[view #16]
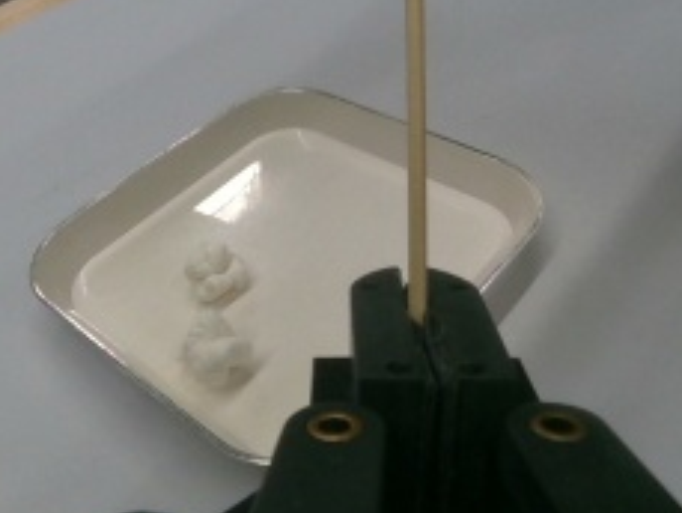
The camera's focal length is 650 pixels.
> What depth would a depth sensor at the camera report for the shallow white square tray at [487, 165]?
Around 253 millimeters.
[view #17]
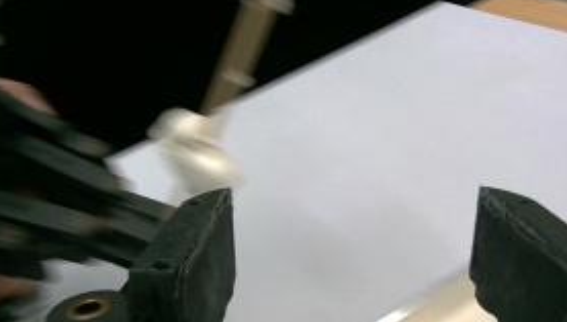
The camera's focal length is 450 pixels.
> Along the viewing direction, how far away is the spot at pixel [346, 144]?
The spot at pixel [346, 144] sits about 370 millimeters away.
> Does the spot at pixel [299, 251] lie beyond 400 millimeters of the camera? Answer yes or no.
no
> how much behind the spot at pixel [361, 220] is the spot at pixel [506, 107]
The spot at pixel [506, 107] is 50 millimeters farther back.
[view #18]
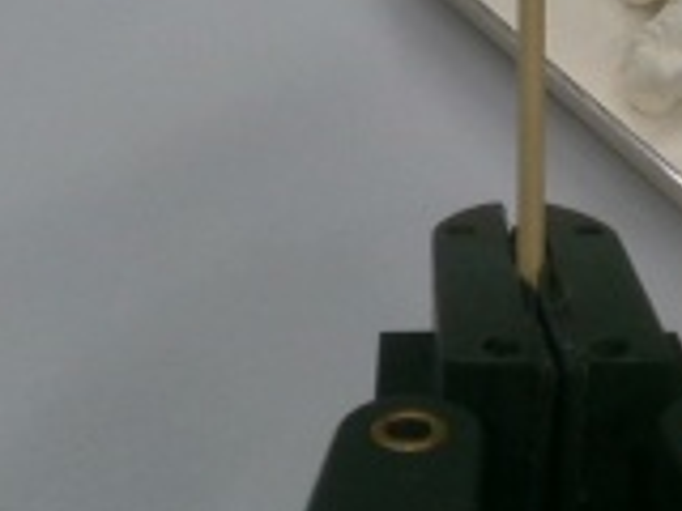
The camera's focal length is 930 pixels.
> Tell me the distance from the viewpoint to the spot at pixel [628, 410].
About 76 millimeters.
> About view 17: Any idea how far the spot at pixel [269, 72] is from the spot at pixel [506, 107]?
It's about 655 millimeters.
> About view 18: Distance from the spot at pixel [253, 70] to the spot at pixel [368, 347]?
They're about 79 millimeters apart.
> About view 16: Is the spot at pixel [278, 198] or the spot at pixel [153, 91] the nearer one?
The spot at pixel [278, 198] is closer to the camera.
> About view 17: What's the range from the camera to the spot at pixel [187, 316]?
Roughly 69 millimeters.
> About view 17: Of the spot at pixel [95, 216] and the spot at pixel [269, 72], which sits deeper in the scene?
That's the spot at pixel [269, 72].
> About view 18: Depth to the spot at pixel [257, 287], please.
Somewhere near 197 millimeters.
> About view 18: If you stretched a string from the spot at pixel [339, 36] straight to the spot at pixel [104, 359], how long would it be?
~97 millimeters
